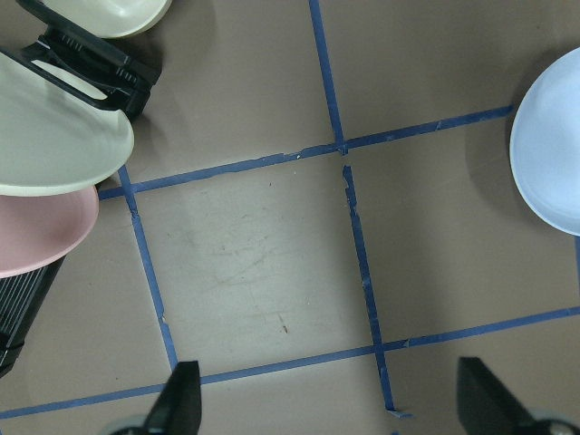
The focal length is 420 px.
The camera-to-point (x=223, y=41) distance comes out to 43.4 centimeters.
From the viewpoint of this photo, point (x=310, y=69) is 43.8 centimeters away.
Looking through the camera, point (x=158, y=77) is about 43.2 centimeters away.
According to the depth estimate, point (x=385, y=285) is 47.8 centimeters from the camera.
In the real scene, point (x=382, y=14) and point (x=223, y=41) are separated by 16.6 centimeters, point to point.
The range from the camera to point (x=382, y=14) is 42.7 centimeters.
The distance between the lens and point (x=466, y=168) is 45.4 centimeters.
